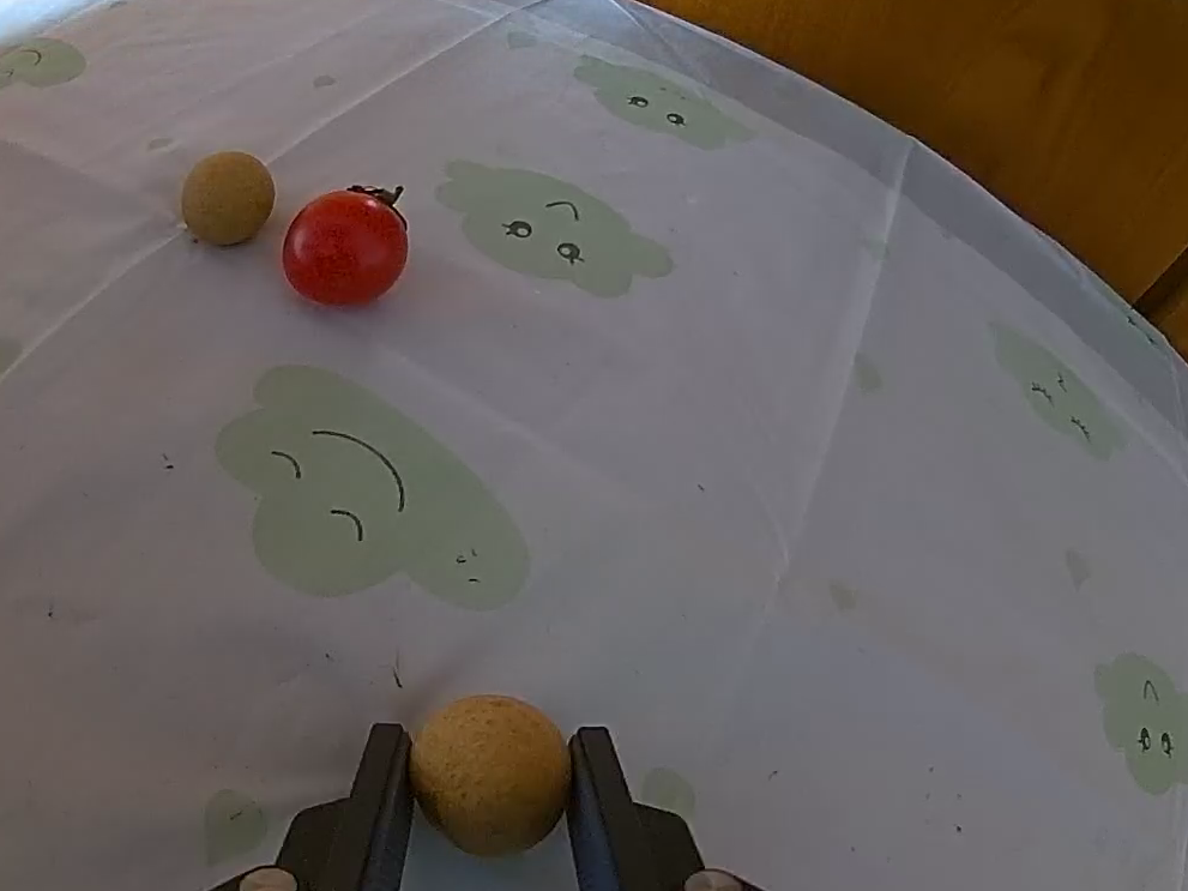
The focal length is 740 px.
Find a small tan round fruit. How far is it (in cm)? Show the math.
Pixel: (489, 774)
Endpoints: (490, 694), (490, 858)
Span in pixels = 858 − 694 = 164 px
Real span ≈ 2.5 cm
Distance from the camera = focal length × real span / span in pixels = 740 × 2.5 / 164 = 11.3 cm
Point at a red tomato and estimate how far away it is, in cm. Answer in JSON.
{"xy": [345, 246], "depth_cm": 14.8}
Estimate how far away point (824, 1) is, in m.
0.239
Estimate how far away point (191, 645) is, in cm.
12.4
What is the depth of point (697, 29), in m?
0.263
